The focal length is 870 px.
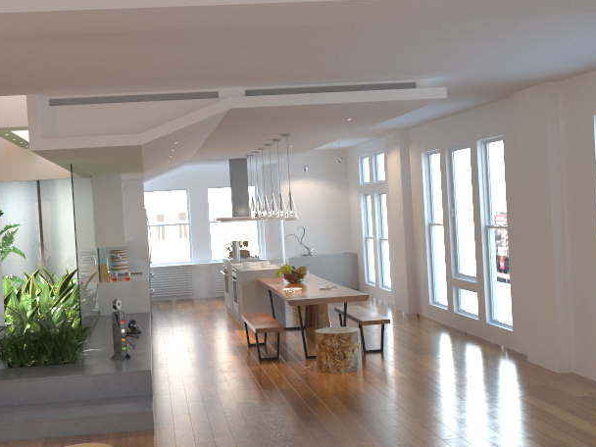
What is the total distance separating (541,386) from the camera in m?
7.79

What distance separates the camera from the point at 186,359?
9.99m

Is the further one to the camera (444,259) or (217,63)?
(444,259)

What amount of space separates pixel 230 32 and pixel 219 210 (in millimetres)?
12255

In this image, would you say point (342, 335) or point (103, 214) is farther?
point (103, 214)

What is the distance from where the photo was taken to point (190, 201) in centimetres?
1682

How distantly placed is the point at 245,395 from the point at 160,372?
1.67m

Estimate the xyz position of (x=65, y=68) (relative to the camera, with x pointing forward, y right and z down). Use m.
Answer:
(5.64, -1.53, -1.02)

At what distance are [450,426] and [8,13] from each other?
14.6 feet

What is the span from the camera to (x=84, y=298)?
927cm

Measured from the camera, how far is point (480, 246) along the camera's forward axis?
408 inches

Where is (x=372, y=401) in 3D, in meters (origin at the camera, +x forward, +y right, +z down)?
(7.49, 0.63, 1.52)

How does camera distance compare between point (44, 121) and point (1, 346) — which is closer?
point (44, 121)

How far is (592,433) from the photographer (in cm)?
624

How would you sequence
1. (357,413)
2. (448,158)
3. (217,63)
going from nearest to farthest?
(217,63) → (357,413) → (448,158)

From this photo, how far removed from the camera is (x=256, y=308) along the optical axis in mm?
12155

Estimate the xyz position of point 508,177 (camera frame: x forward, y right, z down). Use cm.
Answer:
(949, 224, -49)

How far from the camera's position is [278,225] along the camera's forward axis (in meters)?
17.0

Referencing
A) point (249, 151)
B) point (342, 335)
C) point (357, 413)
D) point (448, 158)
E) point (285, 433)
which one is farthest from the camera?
point (249, 151)

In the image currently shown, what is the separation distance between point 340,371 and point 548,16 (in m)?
4.67

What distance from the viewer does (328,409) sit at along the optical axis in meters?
7.27

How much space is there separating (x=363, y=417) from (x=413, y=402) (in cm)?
62

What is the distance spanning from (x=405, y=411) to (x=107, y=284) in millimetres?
5683
